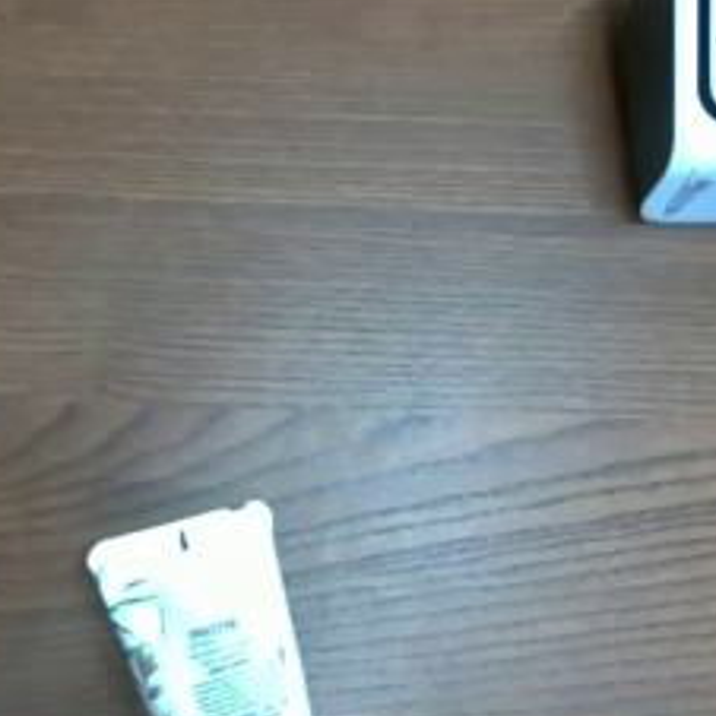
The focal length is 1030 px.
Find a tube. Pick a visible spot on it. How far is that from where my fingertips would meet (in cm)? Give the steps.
Where the fingertips would meet: at (308, 609), depth ≈ 9.5 cm
Tube: at (188, 575), depth ≈ 38.2 cm
Forward = object depth − fingertip depth = 38.2 − 9.5 = 28.7 cm
Right of the fingertips ≈ -4.7 cm
Down from the fingertips ≈ 8.9 cm
Distance = √(forward² + right² + down²) = √(28.7² + (-4.7)² + 8.9²) = 30.4 cm
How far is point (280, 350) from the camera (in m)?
0.439
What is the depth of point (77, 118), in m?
0.460
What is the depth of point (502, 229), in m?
0.467
